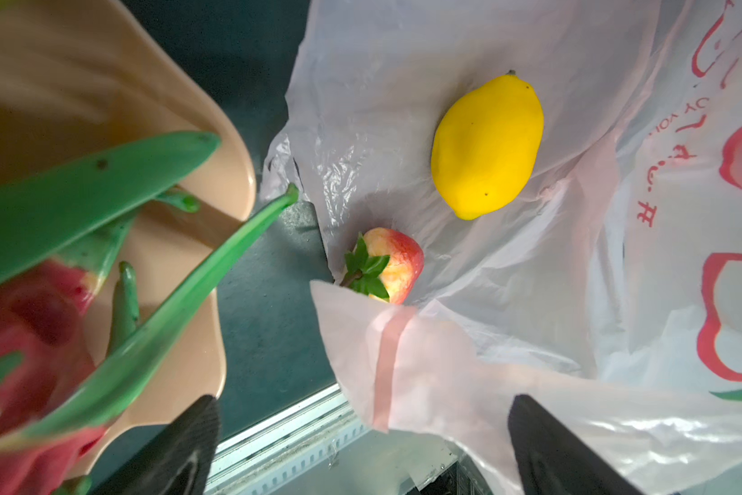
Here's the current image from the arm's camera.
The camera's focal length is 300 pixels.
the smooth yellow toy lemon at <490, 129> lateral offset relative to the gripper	7.4 cm to the right.
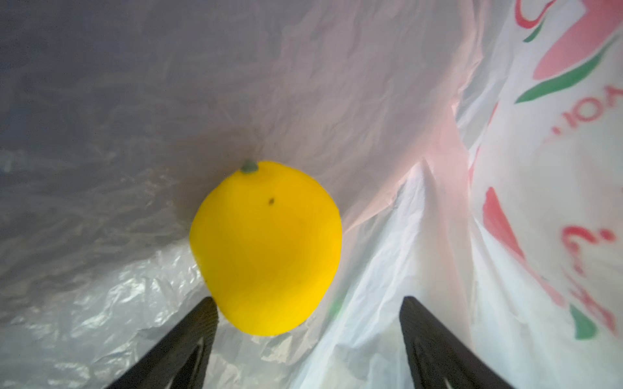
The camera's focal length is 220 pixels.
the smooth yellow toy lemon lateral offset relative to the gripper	1.6 cm to the left.
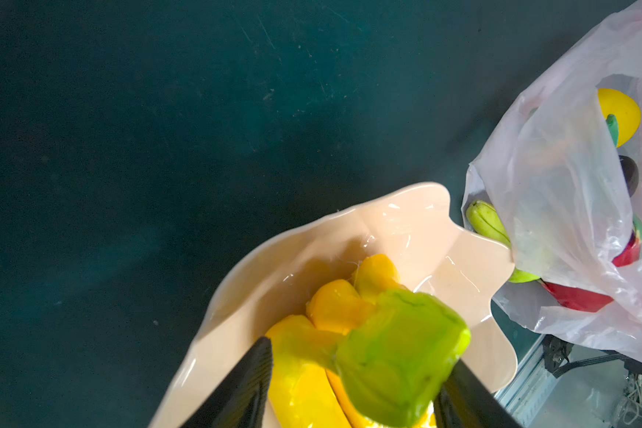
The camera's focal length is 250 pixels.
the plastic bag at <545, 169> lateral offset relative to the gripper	12.3 cm to the right.
